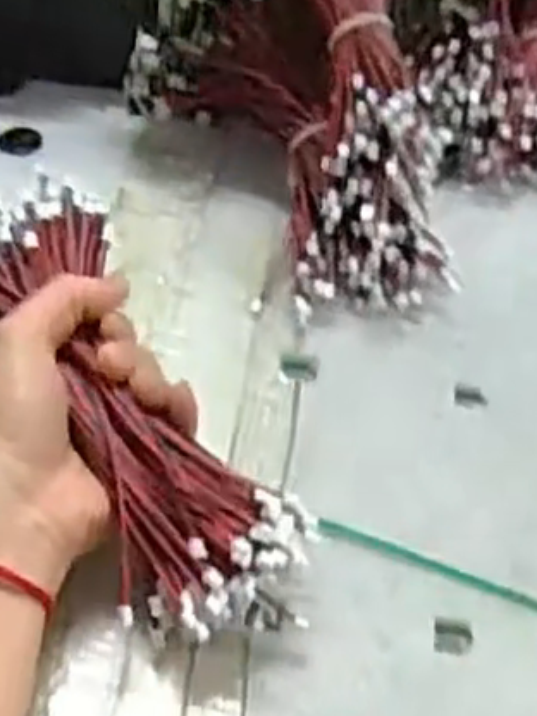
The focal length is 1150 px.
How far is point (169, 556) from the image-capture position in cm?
44.3

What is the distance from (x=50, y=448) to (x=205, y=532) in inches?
2.68

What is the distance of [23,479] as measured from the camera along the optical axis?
431 millimetres

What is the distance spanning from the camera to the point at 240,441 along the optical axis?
540 mm

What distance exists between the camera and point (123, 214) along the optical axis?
0.631 metres

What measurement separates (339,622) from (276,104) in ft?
0.976

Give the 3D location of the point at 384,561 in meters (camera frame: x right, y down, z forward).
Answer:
(0.052, 0.091, 0.507)

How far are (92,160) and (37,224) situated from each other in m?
0.180

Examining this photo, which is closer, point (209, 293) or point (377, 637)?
point (377, 637)

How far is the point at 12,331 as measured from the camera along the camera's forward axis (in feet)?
1.482

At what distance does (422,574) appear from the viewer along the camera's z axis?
0.506 metres

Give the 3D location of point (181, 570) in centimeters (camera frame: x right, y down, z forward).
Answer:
(-3.4, 8.2, 44.0)

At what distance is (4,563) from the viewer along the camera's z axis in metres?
0.418

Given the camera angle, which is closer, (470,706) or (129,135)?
(470,706)

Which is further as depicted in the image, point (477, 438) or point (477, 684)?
point (477, 438)

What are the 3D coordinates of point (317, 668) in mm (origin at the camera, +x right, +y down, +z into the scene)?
(20, 127, 463)

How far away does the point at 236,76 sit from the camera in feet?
2.097

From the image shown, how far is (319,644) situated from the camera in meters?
0.472

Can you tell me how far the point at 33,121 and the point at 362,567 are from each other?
1.136 feet

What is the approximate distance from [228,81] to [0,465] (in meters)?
0.295

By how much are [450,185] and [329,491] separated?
0.240 meters

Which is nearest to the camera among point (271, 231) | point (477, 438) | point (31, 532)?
point (31, 532)

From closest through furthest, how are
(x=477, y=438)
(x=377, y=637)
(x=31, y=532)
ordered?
1. (x=31, y=532)
2. (x=377, y=637)
3. (x=477, y=438)
